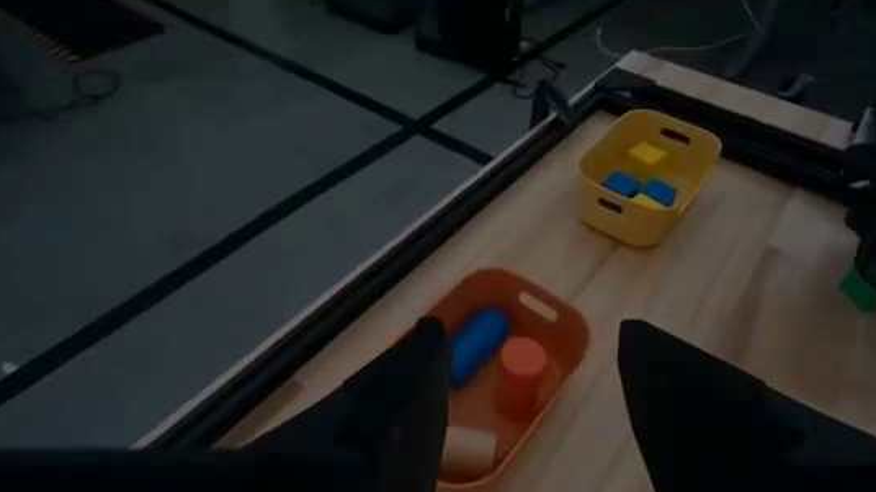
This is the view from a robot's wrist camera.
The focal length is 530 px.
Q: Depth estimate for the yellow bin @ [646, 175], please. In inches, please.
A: 22.0 in or so.
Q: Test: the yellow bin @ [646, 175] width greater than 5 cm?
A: yes
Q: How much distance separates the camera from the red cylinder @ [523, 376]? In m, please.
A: I'd say 0.336 m.
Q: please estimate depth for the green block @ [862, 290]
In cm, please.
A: Around 46.4 cm.
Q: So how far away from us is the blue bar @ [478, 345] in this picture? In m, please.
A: The camera is 0.386 m from the blue bar @ [478, 345].
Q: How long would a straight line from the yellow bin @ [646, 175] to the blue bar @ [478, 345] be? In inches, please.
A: Just about 11.3 in.
